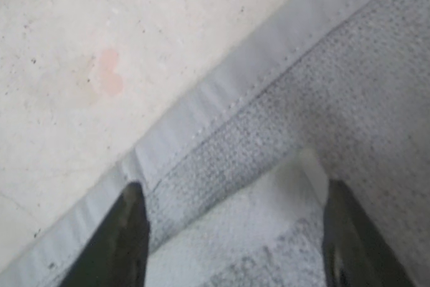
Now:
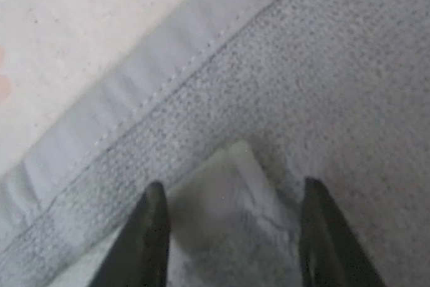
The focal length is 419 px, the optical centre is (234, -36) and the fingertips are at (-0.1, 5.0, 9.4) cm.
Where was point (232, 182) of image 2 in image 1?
[299, 180]
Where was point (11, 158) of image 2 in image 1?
[123, 142]
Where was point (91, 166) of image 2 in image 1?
[189, 156]
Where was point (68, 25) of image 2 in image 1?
[169, 35]
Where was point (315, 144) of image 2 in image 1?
[380, 147]
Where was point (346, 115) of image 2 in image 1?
[407, 124]
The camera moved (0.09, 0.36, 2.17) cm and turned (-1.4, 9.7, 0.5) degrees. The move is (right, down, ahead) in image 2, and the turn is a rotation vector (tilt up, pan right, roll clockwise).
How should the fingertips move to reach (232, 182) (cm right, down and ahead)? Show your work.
In image 1: (299, 180)
Lens distortion: small, but non-square pixels can throw off triangulation
Depth by eye ≈ 10.3 cm
Right of the camera ≈ 0.0 cm
Down from the camera ≈ 5.0 cm
Offset = (right, down, depth) - fingertips = (0.0, 5.0, 10.3) - (-0.1, 5.0, 9.4) = (0.1, 0.0, 0.9) cm
Between the fingers? maybe
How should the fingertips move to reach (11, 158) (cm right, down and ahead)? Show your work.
In image 1: (123, 142)
Lens distortion: small
Without the rotation = (123, 142) rotated by (1.4, -9.7, -0.5) degrees = (46, 142)
Disparity in x = 46 - 11 = 35 px
Pixels from centre = 46 - 234 = -188 px
Depth = (focal length × move right - pixels from centre × move ahead) / disparity = (419 × 0.09 - (-188) × 2.17) / 35 = (37.71 - (-407.96)) / 35 = 445.67 / 35 = 12.7 cm
Right of the camera ≈ -6.7 cm
Down from the camera ≈ 5.5 cm
Offset = (right, down, depth) - fingertips = (-6.7, 5.5, 12.7) - (-0.1, 5.0, 9.4) = (-6.6, 0.5, 3.3) cm
Between the fingers? no
